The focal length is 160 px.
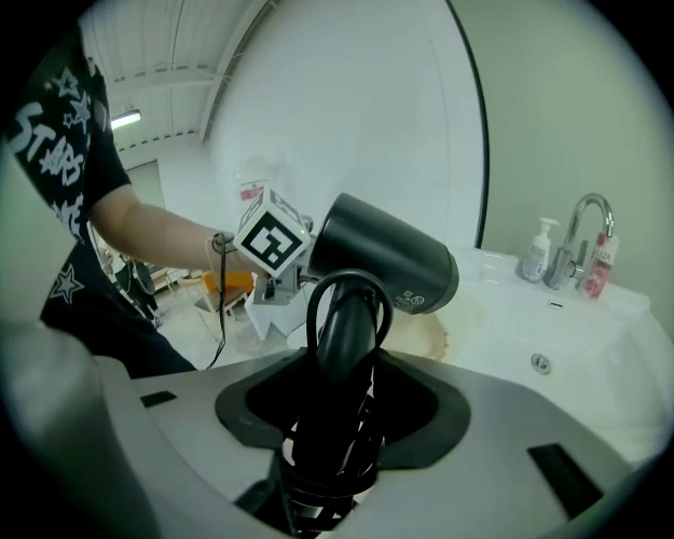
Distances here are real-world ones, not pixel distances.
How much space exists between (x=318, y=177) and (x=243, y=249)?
73.1 centimetres

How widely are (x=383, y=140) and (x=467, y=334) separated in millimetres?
638

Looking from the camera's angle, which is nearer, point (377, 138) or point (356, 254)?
point (356, 254)

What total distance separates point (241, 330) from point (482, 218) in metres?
1.81

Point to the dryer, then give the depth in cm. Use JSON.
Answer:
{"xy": [387, 262], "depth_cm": 11.7}

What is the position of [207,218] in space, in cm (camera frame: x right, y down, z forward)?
(-206.8, -81.3, 215.3)

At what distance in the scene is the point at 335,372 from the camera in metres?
0.09

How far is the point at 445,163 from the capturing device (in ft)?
1.24

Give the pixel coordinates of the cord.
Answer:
(312, 315)

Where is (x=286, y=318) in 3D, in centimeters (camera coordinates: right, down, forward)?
(-40.3, 39.0, 123.9)

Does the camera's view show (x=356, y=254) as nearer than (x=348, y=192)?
Yes

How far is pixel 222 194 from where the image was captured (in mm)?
1837

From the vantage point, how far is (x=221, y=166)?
158.1cm

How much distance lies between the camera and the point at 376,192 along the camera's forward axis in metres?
0.58

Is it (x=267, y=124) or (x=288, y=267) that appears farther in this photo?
(x=267, y=124)

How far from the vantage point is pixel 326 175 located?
715 millimetres

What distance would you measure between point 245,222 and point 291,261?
0.227 feet

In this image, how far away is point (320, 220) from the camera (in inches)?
34.21

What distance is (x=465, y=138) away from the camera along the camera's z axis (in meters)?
0.31
